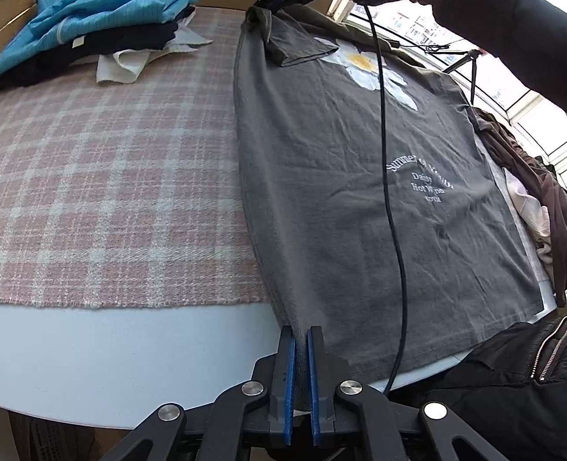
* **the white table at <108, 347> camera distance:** 132 millimeters
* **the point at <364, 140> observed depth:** 247 millimeters
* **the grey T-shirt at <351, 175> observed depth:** 218 millimeters
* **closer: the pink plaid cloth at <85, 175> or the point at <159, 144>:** the pink plaid cloth at <85, 175>
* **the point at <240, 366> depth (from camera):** 154 millimeters
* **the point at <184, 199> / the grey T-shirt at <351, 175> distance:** 133 millimeters
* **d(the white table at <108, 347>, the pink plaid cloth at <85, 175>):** 135 millimeters
